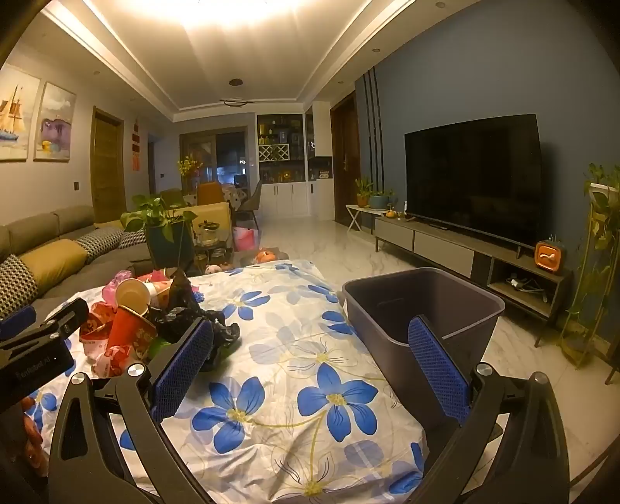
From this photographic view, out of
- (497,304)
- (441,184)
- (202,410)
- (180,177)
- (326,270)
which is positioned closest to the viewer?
(202,410)

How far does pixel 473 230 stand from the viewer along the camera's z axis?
57.97 inches

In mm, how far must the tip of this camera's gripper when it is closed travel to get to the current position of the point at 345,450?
182

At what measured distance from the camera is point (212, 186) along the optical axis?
3.132m

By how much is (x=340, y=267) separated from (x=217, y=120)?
4.373 meters

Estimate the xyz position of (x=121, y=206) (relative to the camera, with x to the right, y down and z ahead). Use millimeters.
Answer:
(-2865, -704, 2771)

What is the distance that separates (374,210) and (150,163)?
4.472 m

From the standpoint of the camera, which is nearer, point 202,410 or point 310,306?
point 202,410

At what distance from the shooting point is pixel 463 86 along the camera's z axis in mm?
1318

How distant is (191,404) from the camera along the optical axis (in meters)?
0.211

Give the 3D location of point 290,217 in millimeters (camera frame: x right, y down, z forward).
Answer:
(-442, -752, 5168)

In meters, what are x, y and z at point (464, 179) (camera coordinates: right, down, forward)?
(1.160, -0.548, 1.483)

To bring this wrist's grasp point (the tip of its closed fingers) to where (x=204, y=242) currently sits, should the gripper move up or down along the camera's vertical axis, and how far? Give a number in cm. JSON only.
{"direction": "up", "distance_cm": 8.5}

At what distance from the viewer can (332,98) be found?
156.30 inches

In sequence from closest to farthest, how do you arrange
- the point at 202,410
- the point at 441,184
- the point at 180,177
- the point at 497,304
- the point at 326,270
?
1. the point at 202,410
2. the point at 497,304
3. the point at 441,184
4. the point at 326,270
5. the point at 180,177

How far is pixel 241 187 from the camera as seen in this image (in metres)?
4.889

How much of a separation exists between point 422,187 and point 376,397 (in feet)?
6.983

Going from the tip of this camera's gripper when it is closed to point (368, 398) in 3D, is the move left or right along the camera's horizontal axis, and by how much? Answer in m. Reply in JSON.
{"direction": "right", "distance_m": 0.068}

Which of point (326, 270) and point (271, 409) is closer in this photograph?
point (271, 409)

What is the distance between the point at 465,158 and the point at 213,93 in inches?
167.13

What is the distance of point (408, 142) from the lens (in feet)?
6.675

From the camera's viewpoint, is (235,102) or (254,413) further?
(235,102)

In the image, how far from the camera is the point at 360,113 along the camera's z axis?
3.144 meters

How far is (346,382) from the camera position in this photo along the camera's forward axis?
0.869 ft

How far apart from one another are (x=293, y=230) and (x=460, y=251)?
2.906 m

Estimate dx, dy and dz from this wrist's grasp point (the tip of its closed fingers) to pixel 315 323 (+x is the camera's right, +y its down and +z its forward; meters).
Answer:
(0.007, 0.077, 0.247)

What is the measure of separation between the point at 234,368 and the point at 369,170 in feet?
10.998
